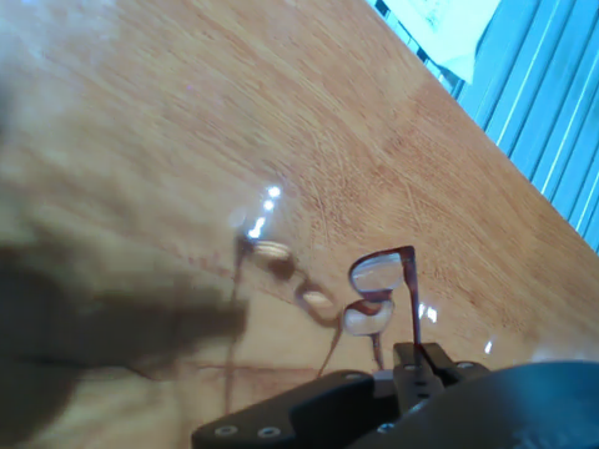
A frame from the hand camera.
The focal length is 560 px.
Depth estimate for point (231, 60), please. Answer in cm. 26.0
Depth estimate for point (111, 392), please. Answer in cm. 25.5
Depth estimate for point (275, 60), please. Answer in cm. 27.5
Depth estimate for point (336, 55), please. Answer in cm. 29.9
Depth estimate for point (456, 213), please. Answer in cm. 40.2
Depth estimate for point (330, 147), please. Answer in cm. 31.0
